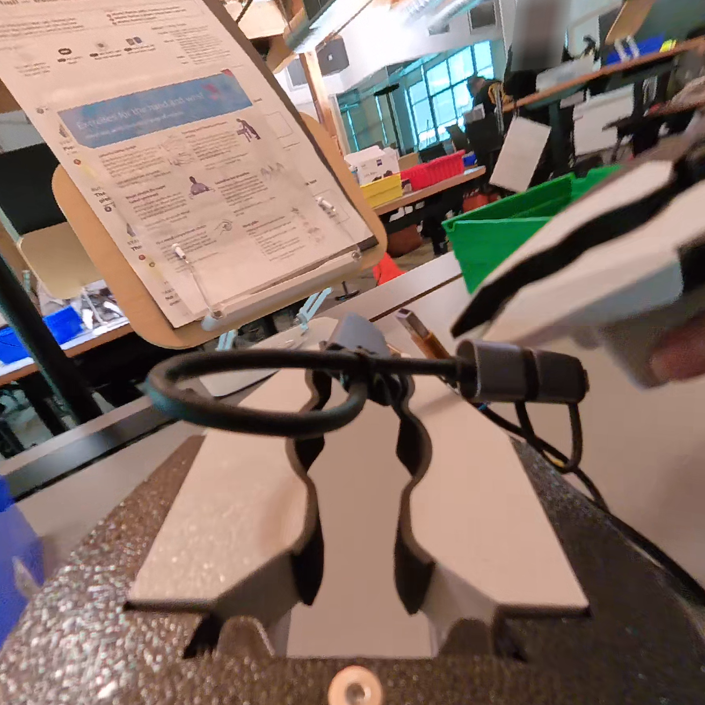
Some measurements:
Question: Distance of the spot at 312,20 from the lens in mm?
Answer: 5397mm

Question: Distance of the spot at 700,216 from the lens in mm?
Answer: 130mm

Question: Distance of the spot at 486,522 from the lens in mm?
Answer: 73mm

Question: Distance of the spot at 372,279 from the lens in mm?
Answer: 4574mm

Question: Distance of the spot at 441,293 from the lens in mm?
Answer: 668mm

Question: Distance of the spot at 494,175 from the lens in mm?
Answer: 3526mm

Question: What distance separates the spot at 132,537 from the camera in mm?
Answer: 71mm

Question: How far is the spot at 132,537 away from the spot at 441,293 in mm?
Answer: 633mm

